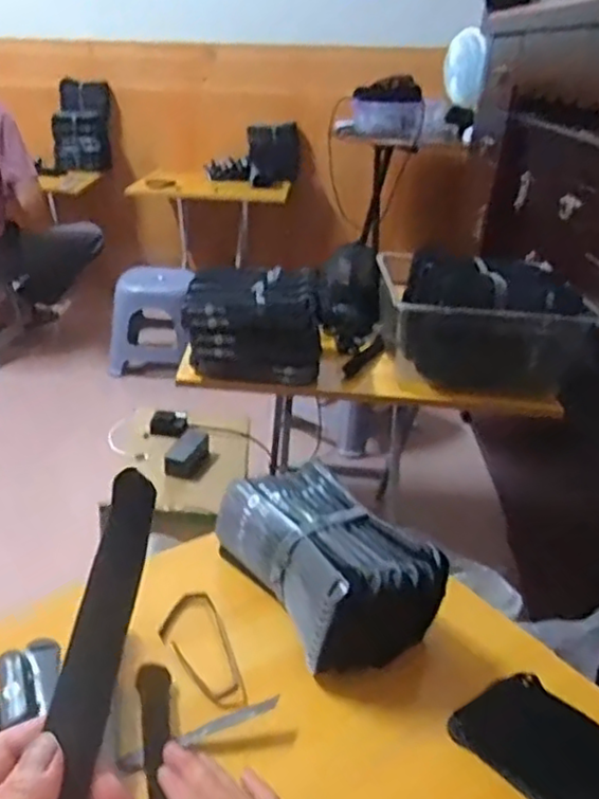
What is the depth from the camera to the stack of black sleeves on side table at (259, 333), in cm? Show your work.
Opposite edges: (180, 320), (321, 320)
Physical size across the line of sight ≈ 22.6 cm
Size in the image = 321 - 180 = 141 px
Focal length ≈ 690 px
Depth = focal length · physical size / size in the image = 690 · 22.6 / 141 = 110.6 cm
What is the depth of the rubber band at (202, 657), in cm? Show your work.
Opposite edges: (180, 596), (231, 709)
Physical size across the line of sight ≈ 10.9 cm
Size in the image = √((231 - 180)² + (709 - 596)²) = 124 px
Depth = focal length · physical size / size in the image = 690 · 10.9 / 124 = 60.7 cm
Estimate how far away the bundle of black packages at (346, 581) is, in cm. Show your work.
Opposite edges: (248, 478), (388, 663)
Physical size across the line of sight ≈ 21.8 cm
Size in the image = √((388 - 248)² + (663 - 478)²) = 232 px
Depth = focal length · physical size / size in the image = 690 · 21.8 / 232 = 64.8 cm
